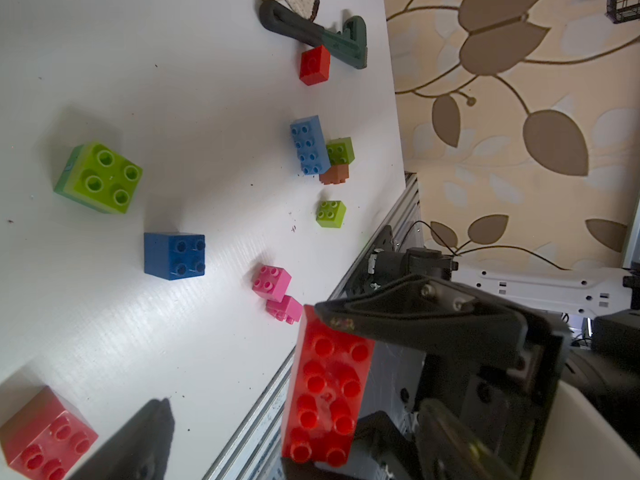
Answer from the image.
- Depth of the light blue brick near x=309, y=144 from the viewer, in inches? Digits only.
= 14.6
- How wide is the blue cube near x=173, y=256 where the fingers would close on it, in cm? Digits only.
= 3.2
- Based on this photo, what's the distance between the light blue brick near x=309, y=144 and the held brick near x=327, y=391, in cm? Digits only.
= 29.2
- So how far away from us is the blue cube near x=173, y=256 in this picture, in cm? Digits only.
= 22.4
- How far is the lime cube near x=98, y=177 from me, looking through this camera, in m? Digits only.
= 0.178
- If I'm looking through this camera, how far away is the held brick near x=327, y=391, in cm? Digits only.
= 13.9
